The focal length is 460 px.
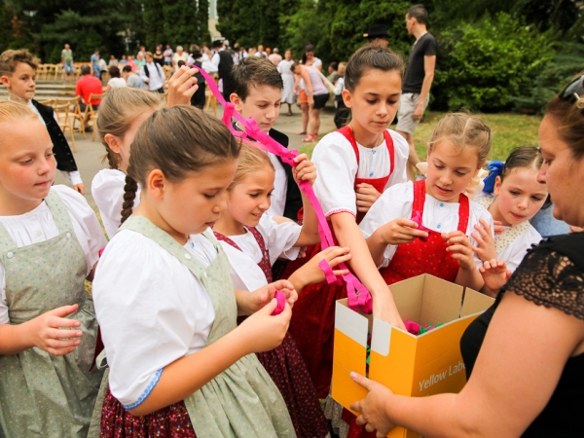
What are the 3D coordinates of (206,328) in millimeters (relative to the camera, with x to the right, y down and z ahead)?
(-272, 349, 1464)

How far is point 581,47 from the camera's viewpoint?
13250 mm

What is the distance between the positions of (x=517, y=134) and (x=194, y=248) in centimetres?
1042

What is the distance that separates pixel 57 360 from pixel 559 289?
179 cm

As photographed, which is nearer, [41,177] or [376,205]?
[41,177]

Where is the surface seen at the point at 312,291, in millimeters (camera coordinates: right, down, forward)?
(108, 380, 2432)

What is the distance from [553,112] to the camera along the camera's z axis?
53.7 inches

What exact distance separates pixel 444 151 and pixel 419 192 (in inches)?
9.8

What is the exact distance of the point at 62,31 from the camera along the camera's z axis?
26.5m

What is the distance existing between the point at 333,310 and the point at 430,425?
105 centimetres

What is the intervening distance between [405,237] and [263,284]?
0.66 meters

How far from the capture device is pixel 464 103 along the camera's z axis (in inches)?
519

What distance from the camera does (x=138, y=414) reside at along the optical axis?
133cm

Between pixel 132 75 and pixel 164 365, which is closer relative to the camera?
pixel 164 365

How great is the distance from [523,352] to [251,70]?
7.46 ft

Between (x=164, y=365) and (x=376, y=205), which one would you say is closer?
(x=164, y=365)

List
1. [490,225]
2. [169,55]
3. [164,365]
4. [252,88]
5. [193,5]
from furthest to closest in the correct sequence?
[193,5]
[169,55]
[252,88]
[490,225]
[164,365]

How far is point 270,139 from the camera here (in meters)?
1.98

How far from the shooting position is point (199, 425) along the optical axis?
1.42 meters

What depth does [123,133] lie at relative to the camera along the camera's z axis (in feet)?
8.12

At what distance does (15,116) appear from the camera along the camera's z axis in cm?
183

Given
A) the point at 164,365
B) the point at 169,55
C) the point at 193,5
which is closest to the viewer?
the point at 164,365

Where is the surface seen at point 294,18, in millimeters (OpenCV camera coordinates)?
(86, -8042, 18618)
